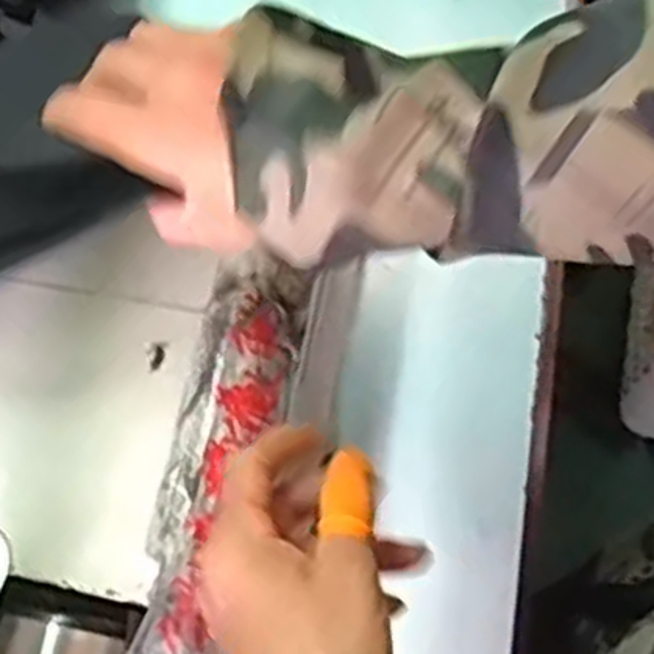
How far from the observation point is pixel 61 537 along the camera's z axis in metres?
0.458

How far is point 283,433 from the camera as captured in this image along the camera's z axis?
0.425 meters

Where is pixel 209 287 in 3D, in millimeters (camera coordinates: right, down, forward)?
(-56, -19, 487)

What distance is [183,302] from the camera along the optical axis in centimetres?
48.8

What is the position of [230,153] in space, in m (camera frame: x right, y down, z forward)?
(-0.036, -0.064, 0.377)

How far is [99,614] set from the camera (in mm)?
450

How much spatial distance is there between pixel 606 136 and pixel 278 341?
19.4cm

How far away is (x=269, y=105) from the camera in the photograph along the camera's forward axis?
0.376 metres

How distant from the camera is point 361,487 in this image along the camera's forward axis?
0.400m

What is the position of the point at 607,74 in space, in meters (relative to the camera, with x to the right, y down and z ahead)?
(0.097, -0.088, 0.362)

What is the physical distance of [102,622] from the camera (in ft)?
1.476

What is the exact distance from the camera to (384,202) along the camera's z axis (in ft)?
1.235

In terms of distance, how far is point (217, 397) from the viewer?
1.556ft

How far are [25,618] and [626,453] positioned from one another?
3.252 feet

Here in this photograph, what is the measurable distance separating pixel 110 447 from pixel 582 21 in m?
0.271

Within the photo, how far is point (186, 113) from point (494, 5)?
37.8 cm

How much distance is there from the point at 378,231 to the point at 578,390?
101.7 cm
